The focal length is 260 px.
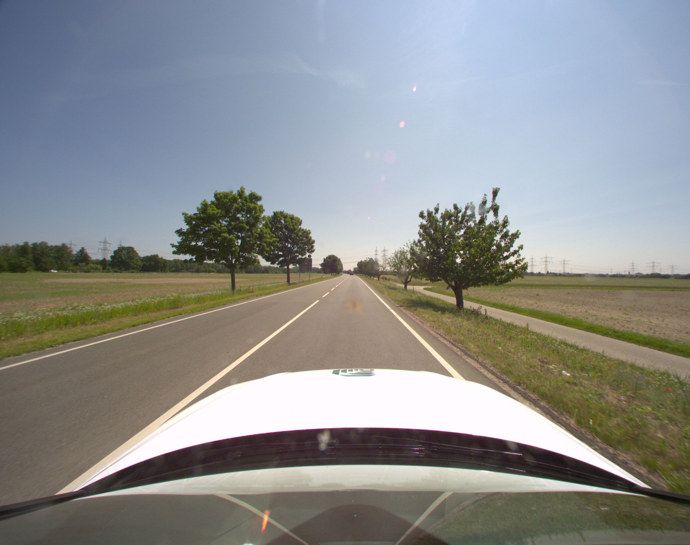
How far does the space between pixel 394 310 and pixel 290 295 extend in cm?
941

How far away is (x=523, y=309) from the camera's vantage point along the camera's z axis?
17522 millimetres

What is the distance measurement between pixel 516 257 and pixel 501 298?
18095 millimetres

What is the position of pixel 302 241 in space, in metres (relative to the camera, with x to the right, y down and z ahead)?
(-6.60, -4.11, 36.00)

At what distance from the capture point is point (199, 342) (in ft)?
18.8

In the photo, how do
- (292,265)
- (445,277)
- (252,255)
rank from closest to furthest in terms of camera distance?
(445,277) → (252,255) → (292,265)

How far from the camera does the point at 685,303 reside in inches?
920

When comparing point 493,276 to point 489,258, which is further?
point 493,276

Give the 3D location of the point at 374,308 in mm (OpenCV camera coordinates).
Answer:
(1023, 1549, 10745)

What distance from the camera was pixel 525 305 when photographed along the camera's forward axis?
72.1 ft

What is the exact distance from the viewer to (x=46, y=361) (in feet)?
15.0

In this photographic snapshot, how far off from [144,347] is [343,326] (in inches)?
179

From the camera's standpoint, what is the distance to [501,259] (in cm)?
1206

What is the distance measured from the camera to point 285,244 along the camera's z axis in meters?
36.8

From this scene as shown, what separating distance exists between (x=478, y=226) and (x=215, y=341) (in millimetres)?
12929

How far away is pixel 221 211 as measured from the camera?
2028cm

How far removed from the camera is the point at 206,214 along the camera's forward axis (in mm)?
18762

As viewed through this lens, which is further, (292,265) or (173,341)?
(292,265)

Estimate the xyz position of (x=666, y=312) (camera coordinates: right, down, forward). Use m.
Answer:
(21.85, 2.83, 17.82)

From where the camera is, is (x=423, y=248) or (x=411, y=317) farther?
(x=423, y=248)

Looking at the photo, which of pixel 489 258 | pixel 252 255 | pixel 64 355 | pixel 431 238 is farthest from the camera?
pixel 252 255

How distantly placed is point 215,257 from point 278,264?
56.1 ft

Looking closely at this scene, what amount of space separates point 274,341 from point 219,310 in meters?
6.14
